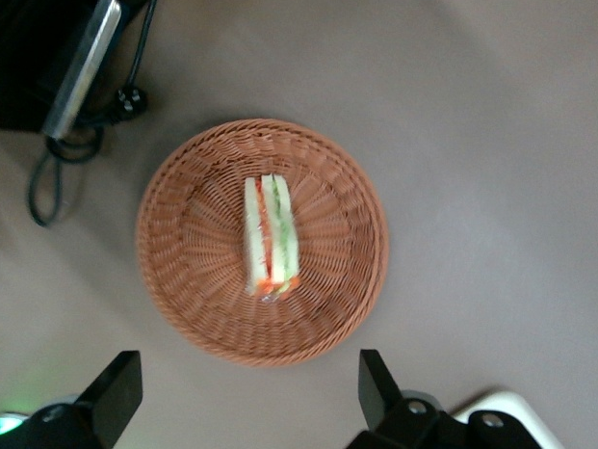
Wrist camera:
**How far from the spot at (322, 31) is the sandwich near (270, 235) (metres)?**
0.247 metres

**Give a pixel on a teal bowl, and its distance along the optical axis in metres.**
Not in this picture

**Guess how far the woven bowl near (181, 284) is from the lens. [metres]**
0.471 metres

